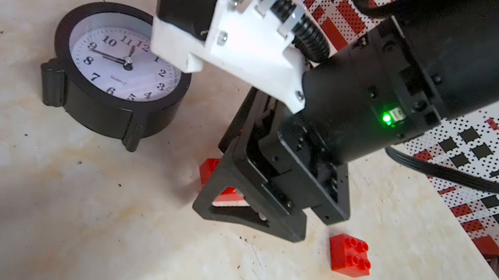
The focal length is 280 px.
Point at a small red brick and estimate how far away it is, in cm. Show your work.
Position in the image: (349, 255)
Opposite edges: (330, 257), (367, 254)
Apparent size = sqrt((367 - 330)**2 + (257 - 254)**2) = 37 px
True size ~ 3.7 cm
Depth = focal length * true size / apparent size = 280 * 3.7 / 37 = 28.0 cm
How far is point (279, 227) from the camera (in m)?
0.162
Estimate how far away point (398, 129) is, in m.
0.133
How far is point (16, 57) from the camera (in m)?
0.219
